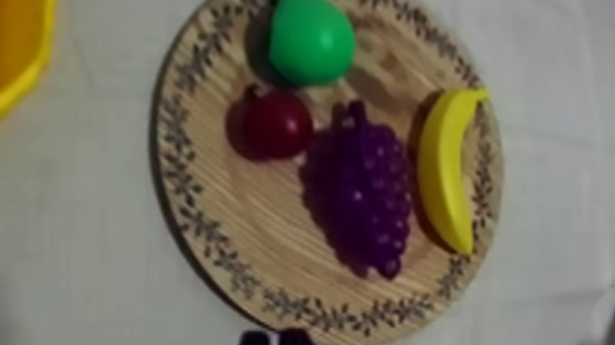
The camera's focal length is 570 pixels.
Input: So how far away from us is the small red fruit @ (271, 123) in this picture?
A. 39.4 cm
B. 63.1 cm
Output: A.
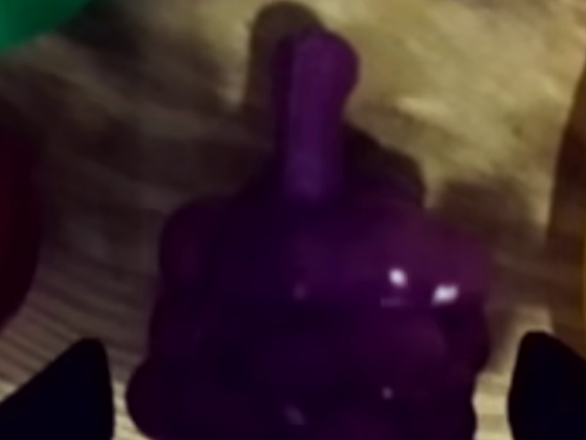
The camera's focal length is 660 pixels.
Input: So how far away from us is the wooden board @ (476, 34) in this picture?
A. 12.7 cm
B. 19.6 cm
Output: A.
